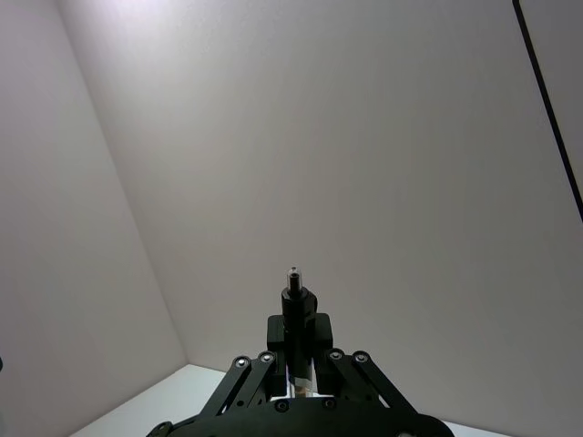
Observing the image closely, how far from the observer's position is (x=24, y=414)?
756 mm

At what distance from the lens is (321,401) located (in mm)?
110

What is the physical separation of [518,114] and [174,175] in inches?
25.23

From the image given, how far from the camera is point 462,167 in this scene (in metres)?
0.366

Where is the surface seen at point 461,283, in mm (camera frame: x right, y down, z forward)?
(194, 73, 400)

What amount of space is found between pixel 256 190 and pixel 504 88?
1.260 feet

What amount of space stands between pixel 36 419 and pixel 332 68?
92.5 cm

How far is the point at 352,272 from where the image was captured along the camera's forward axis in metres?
0.510

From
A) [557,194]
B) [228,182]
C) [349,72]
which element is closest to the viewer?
[557,194]

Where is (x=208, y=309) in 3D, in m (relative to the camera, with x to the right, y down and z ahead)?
(-0.190, 0.215, 0.846)

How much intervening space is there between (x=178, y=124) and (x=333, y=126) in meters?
0.377

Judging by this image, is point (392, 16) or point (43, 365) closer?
point (392, 16)

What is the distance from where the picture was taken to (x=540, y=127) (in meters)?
0.311

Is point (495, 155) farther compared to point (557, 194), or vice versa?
point (495, 155)

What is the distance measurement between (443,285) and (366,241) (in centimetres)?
10.8

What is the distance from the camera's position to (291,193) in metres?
0.550

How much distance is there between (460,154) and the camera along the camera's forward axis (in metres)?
0.364

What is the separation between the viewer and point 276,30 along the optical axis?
1.590 feet

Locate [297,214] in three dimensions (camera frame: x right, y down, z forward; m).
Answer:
(0.013, -0.007, 0.553)

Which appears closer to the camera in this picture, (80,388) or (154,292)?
(80,388)

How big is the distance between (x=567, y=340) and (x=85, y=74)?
114.8 cm

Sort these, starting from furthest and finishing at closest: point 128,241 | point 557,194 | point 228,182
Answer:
point 128,241 → point 228,182 → point 557,194

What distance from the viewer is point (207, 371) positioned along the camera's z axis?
2.995ft
